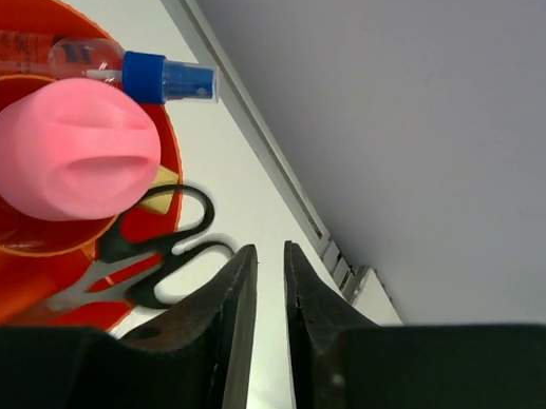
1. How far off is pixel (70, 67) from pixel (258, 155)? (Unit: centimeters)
24.6 cm
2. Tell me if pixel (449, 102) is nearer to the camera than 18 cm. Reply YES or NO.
NO
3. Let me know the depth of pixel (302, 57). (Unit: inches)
14.6 in
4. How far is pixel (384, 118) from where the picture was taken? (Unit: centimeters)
37.4 cm
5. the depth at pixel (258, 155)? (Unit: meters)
0.411 m
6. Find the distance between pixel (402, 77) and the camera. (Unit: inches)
13.3 in
